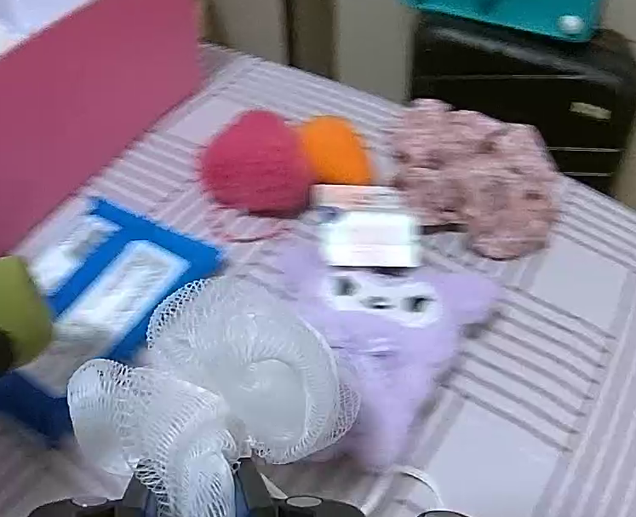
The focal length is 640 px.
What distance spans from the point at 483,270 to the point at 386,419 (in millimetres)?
124

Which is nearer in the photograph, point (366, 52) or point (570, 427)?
point (570, 427)

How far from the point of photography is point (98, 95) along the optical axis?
346 millimetres

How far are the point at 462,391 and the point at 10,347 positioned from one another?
0.606 feet

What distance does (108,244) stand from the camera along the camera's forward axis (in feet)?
0.982

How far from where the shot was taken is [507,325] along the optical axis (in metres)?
0.295

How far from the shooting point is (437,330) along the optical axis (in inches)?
9.94

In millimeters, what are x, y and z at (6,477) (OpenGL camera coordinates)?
(-126, -89, -225)

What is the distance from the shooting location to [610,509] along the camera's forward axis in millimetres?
227

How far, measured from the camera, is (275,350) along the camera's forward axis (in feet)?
0.496

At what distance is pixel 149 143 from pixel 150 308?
0.513 feet

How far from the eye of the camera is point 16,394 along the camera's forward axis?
24.1 centimetres

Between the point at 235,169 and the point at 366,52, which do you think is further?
the point at 366,52

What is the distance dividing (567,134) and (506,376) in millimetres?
672

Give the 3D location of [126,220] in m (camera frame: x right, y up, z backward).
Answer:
(-0.098, 0.021, -0.315)

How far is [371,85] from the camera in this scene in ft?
3.910

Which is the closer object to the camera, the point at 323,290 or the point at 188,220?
the point at 323,290

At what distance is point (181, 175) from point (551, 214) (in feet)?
0.705

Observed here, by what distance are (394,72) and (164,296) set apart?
96.6cm

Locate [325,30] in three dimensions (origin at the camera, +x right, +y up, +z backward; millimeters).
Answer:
(28, 453, -1206)

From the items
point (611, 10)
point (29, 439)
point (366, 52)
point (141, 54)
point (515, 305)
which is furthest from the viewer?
point (366, 52)

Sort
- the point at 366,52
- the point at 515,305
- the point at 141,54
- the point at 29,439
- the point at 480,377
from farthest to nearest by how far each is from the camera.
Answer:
the point at 366,52 > the point at 141,54 > the point at 515,305 > the point at 480,377 > the point at 29,439

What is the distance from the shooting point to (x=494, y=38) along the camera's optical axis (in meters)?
0.821
